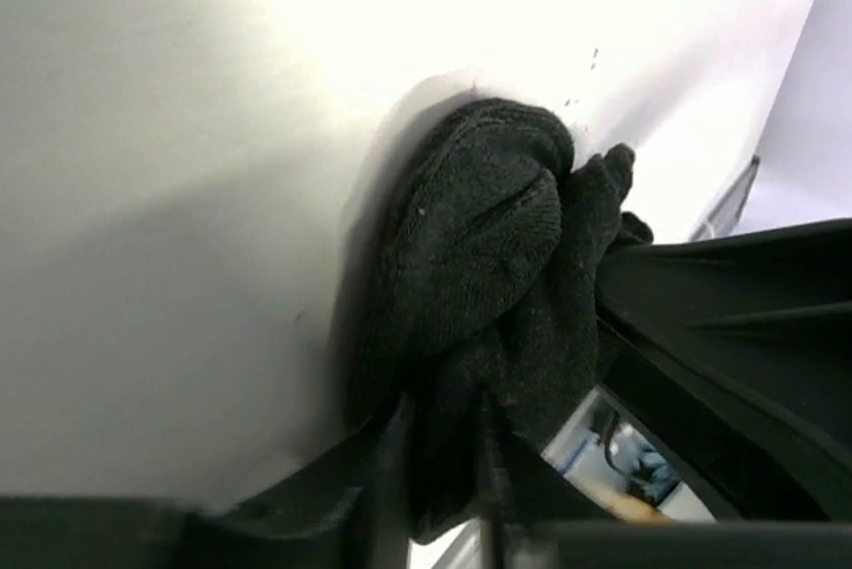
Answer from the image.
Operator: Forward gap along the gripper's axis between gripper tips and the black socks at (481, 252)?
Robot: 0.013 metres
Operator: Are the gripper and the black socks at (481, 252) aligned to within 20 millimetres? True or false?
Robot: false
